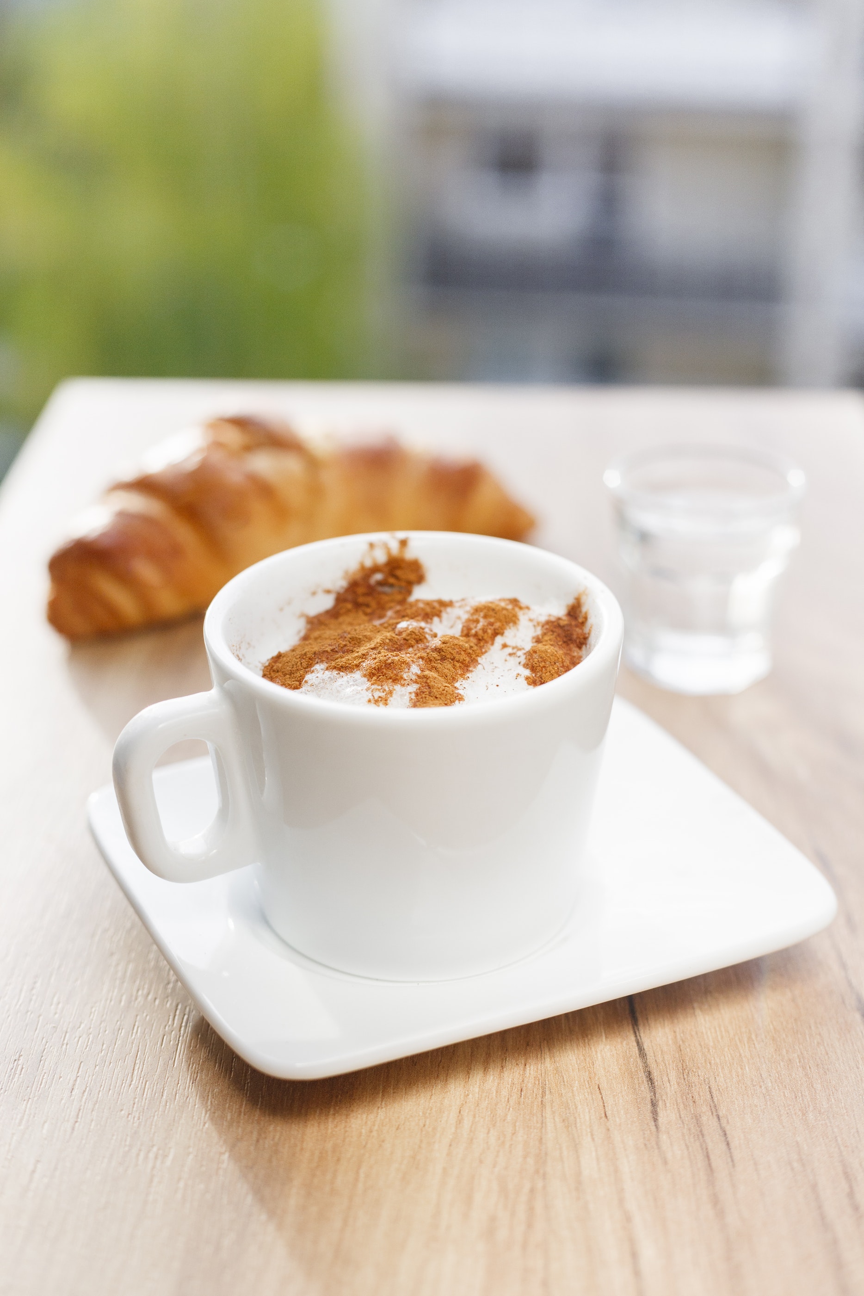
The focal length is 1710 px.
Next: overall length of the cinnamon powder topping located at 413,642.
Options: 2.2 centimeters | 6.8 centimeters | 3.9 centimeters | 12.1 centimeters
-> 6.8 centimeters
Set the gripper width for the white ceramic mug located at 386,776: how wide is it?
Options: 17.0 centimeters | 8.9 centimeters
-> 8.9 centimeters
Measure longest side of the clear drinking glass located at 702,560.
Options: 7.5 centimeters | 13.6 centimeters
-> 7.5 centimeters
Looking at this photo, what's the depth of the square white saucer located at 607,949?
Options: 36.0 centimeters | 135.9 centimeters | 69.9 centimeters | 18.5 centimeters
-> 36.0 centimeters
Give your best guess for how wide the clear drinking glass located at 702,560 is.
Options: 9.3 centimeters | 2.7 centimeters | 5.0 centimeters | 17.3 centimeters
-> 5.0 centimeters
